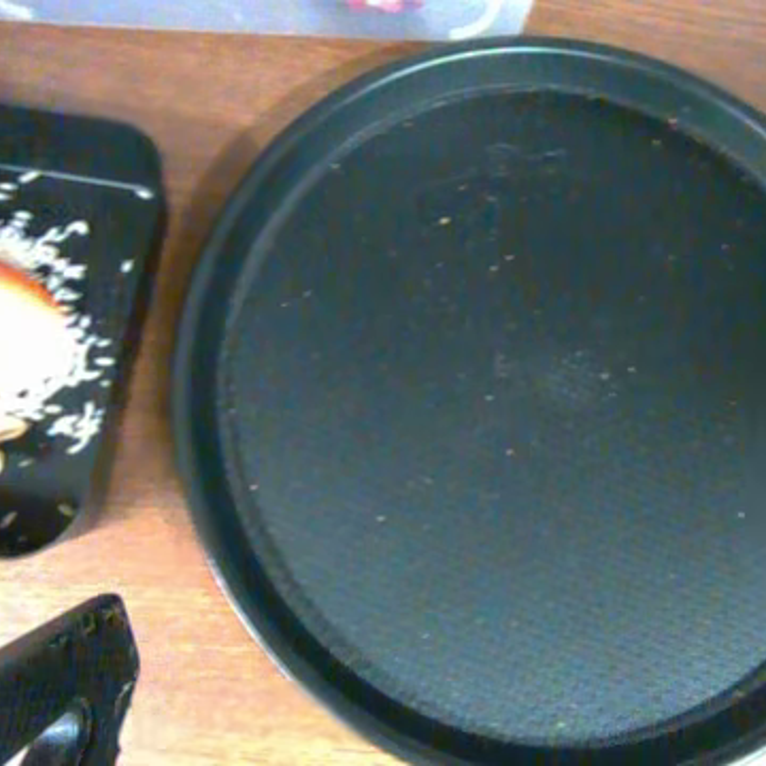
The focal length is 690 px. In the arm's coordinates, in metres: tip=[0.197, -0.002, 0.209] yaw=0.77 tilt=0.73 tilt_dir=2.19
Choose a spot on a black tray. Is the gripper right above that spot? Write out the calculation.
Black tray: at (96, 160)
Spot straight below the gripper: (403, 588)
Offset right in the image ~ -0.150 m
Offset up in the image ~ 0.191 m
Image right, in the arm's axes = (cos(yaw), sin(yaw)) = (cos(0.77), sin(0.77)) = (0.718, 0.696)
Image up, in the arm's axes = (-sin(yaw), cos(yaw)) = (-0.696, 0.718)
Move = offset right * image right + offset up * image up = -0.150 * (0.718, 0.696) + 0.191 * (-0.696, 0.718) = (-0.241, 0.033) m
Goal = tip + move = (0.197, -0.002) + (-0.241, 0.033) = (-0.044, 0.031) m
Distance to move = sqrt((-0.241)**2 + 0.033**2) = 0.243 m
Lined up (within 0.02 m)? 0.243 >= 0.02, so no
